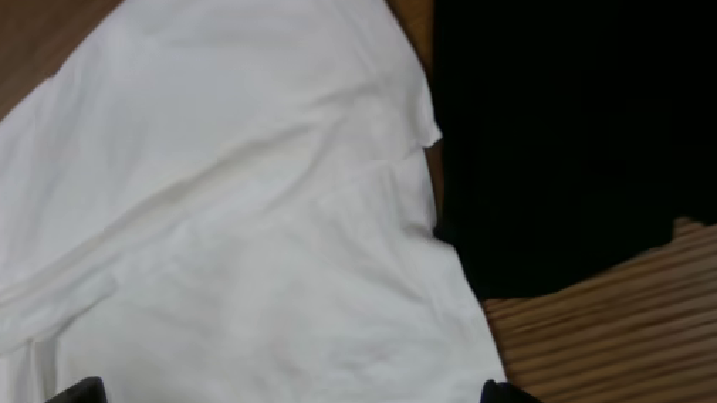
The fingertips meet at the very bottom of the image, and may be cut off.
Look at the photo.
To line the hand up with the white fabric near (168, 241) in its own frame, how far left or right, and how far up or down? Aligning the claw with the white fabric near (168, 241) in gripper coordinates takes 9.9 centimetres to the left and 7.2 centimetres down.
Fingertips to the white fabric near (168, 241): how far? The separation between the fingertips and the white fabric near (168, 241) measures 25.7 centimetres.
